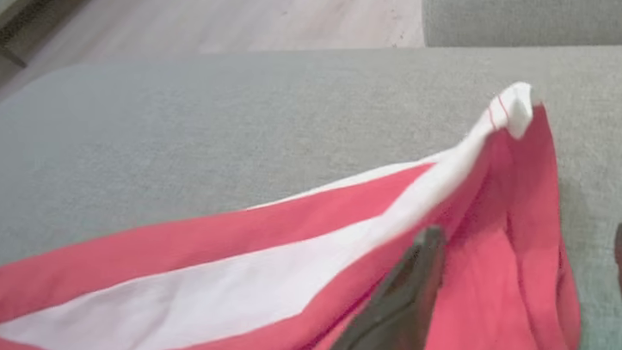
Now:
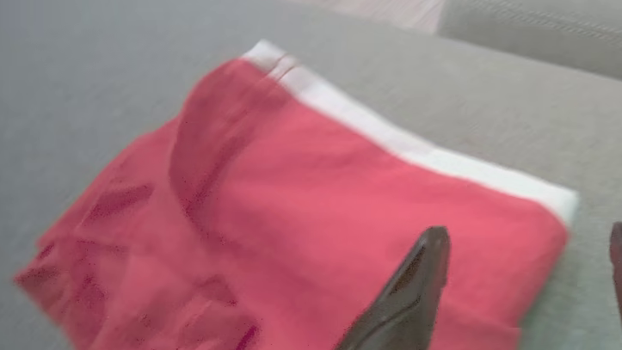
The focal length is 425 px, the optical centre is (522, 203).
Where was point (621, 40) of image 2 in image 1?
out of view
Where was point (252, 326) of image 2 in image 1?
out of view
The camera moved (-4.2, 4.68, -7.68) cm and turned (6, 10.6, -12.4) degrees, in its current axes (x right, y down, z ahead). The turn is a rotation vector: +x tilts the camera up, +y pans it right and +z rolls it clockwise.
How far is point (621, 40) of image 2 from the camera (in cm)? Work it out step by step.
Same point in image 1: out of view, so can't triangulate
Estimated depth ≈ 41.7 cm
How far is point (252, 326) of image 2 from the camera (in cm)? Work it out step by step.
Same point in image 1: out of view, so can't triangulate
Estimated depth ≈ 14.3 cm
